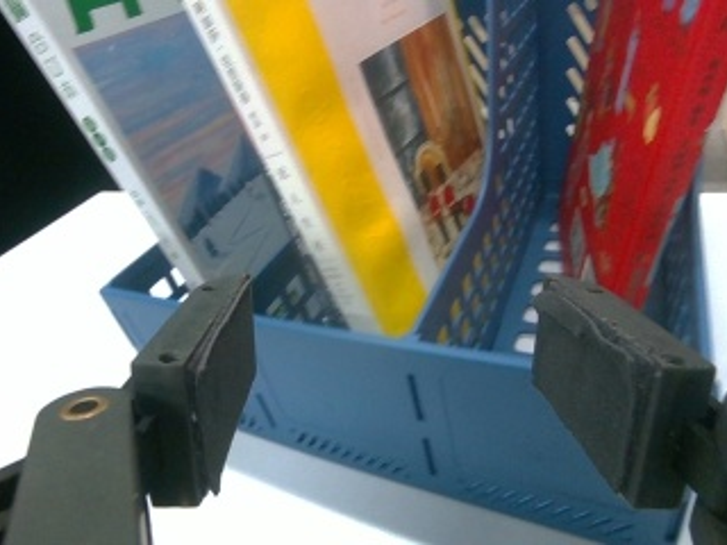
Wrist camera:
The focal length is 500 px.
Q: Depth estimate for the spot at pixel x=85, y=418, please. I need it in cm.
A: around 6.2 cm
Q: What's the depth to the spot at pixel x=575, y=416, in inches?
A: around 3.4 in
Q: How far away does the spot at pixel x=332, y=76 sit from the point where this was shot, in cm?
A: around 19.0 cm
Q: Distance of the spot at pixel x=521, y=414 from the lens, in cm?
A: around 15.9 cm
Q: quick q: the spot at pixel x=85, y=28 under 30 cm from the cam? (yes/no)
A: yes
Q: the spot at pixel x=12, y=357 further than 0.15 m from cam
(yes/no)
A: yes
